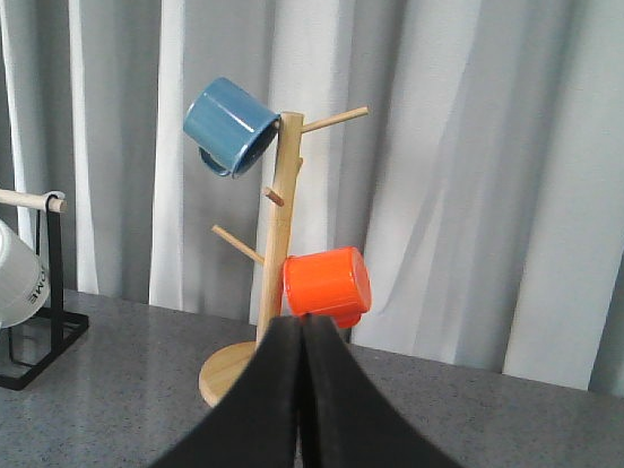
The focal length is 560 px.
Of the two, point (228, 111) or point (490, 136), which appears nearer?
point (228, 111)

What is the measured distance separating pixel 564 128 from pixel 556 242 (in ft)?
0.400

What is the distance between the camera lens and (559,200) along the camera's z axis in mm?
601

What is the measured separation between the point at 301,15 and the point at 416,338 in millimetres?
397

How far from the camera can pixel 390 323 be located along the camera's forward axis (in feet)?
2.243

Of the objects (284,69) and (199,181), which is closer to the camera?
(284,69)

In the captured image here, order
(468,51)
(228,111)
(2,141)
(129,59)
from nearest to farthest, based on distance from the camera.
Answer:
(228,111) < (468,51) < (129,59) < (2,141)

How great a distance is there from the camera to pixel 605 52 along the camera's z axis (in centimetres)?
54.2

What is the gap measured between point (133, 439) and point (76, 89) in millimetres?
387

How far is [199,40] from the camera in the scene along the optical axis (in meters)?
0.609

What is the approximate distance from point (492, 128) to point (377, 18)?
0.169 metres

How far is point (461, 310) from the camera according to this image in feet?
2.190

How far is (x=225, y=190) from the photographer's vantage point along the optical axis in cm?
69.4

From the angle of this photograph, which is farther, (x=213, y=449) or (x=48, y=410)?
(x=48, y=410)

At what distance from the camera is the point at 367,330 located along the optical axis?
27.33 inches

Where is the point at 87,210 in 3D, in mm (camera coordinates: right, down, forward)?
(-282, -29, 697)

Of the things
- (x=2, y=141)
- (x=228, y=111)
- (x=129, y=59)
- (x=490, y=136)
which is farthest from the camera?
(x=2, y=141)

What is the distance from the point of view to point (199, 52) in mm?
614

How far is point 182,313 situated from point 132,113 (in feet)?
0.855

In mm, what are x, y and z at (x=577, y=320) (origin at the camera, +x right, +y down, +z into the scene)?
(295, 96, 635)

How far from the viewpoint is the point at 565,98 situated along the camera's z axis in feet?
1.896

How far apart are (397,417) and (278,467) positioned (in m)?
0.021

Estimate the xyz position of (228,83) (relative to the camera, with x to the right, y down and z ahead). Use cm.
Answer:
(-7.9, -14.3, 52.3)
